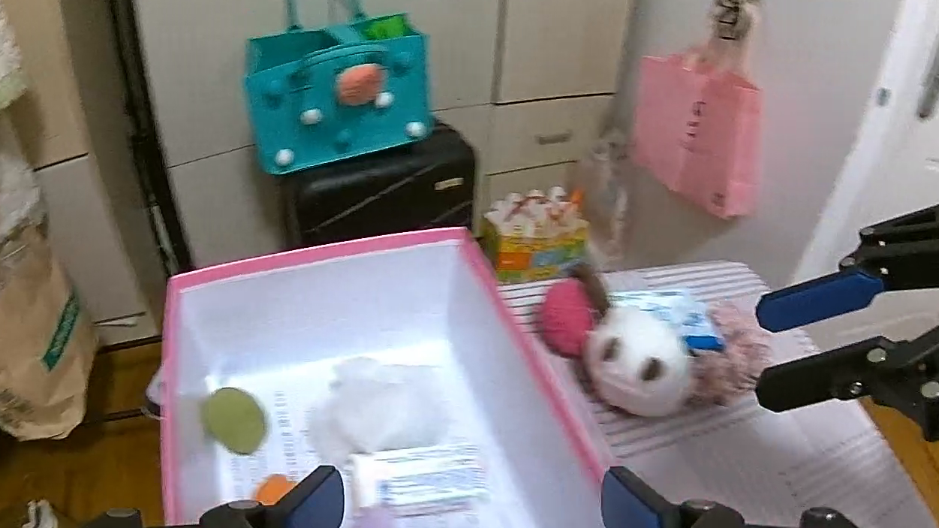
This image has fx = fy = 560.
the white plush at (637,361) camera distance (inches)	15
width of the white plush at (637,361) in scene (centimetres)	9
